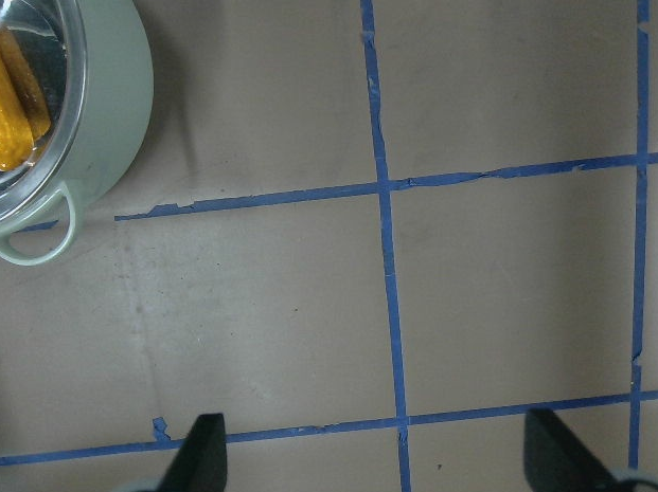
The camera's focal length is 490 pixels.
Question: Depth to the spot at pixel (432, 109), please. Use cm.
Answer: Approx. 43.0 centimeters.

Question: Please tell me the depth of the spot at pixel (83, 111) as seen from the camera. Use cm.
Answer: Approx. 30.5 centimeters.

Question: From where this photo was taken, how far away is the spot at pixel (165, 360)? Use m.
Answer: Approx. 0.483 meters.

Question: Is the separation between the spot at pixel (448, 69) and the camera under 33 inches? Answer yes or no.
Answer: Yes.

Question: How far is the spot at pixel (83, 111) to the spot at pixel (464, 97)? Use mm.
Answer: Approx. 301 millimeters.

